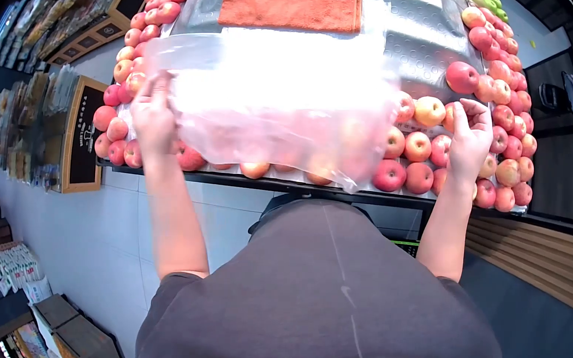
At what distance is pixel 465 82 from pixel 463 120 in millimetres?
254

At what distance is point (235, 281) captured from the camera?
0.22 metres

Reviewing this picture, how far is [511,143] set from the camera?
41.9 cm

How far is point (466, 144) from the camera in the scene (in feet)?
0.84

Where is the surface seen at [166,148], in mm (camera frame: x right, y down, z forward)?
(-171, -45, 292)

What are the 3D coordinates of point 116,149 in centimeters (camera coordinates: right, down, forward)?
(-52.9, -10.1, 56.0)

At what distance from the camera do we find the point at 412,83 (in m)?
0.48

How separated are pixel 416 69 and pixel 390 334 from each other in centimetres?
57.4

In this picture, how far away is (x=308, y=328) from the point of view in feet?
0.57

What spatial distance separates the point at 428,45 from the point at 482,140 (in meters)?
0.34

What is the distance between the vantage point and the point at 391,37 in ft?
1.44

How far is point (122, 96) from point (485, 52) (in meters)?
1.18

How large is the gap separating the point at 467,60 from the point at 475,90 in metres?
0.10

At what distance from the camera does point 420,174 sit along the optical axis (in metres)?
0.48

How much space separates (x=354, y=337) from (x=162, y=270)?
31.7 cm

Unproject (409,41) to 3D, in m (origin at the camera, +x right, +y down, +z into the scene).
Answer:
(0.294, -0.350, 0.426)

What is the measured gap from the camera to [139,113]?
256 mm

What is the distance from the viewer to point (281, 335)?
16.6 centimetres
